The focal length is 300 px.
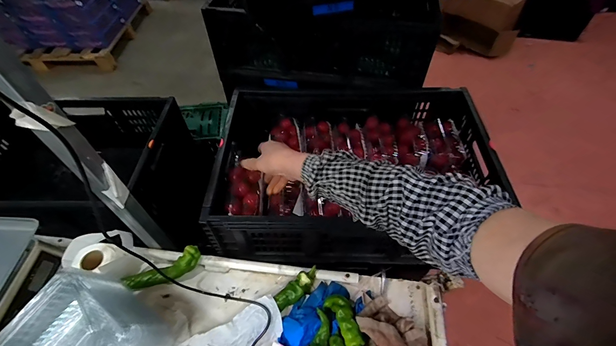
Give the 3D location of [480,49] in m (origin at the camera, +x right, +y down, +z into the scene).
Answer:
(1.376, -0.984, 2.422)

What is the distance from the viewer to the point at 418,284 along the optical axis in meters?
0.637

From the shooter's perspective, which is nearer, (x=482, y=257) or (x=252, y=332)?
(x=482, y=257)

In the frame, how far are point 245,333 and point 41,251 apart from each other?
427mm

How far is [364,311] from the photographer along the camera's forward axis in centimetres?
57.8

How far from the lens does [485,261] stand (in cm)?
28.6

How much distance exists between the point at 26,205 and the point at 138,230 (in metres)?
0.349

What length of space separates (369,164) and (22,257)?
653 mm

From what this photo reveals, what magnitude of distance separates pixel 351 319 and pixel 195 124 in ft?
3.233

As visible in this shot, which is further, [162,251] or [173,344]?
[162,251]

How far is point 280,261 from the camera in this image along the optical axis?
0.686m

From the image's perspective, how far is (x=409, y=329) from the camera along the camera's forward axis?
57.3cm

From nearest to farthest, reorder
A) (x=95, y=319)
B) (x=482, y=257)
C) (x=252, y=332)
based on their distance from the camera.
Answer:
(x=482, y=257), (x=95, y=319), (x=252, y=332)

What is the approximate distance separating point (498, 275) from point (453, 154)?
502 millimetres

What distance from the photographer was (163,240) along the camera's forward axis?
2.109 ft

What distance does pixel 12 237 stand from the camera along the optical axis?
0.565m

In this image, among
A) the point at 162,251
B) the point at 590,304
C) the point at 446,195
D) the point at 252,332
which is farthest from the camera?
the point at 162,251

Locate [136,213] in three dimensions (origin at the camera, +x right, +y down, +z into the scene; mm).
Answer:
(-310, 73, 550)

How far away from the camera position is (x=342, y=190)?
43.8 centimetres

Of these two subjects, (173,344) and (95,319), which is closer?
(95,319)

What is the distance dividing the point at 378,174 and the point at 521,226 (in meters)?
0.173

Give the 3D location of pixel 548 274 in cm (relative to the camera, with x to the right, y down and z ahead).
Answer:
(18.3, 7.7, 23.1)

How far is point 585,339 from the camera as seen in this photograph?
0.214 metres
